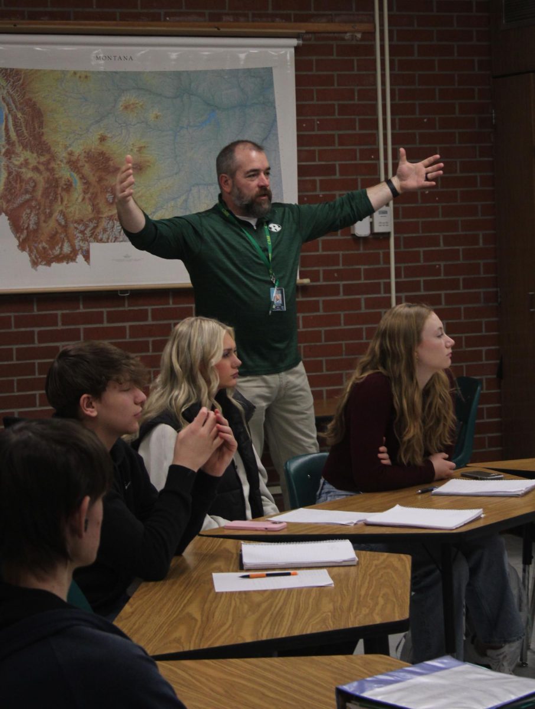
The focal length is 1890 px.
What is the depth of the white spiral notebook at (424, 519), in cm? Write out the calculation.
Opposite edges: (367, 515), (476, 520)
True size parallel to the image plane ≈ 29.6 cm
Size in pixels = √((476 - 367)² + (520 - 515)²) = 109 px
Distance from the camera = focal length · true size / size in pixels = 1890 · 29.6 / 109 = 513.2 cm
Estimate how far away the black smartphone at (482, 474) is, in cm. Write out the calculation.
Opposite edges: (460, 474), (503, 475)
True size parallel to the image plane ≈ 14.9 cm
Size in pixels = √((503 - 460)² + (475 - 474)²) = 43 px
Distance from the camera = focal length · true size / size in pixels = 1890 · 14.9 / 43 = 654.9 cm
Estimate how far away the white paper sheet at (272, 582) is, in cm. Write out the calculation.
Opposite edges: (213, 583), (331, 578)
True size parallel to the image plane ≈ 25.7 cm
Size in pixels = √((331 - 213)² + (583 - 578)²) = 118 px
Distance from the camera = focal length · true size / size in pixels = 1890 · 25.7 / 118 = 411.6 cm
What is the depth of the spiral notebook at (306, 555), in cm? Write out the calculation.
Opposite edges: (240, 557), (355, 553)
True size parallel to the image plane ≈ 27.2 cm
Size in pixels = √((355 - 240)² + (557 - 553)²) = 115 px
Distance from the camera = focal length · true size / size in pixels = 1890 · 27.2 / 115 = 447.0 cm
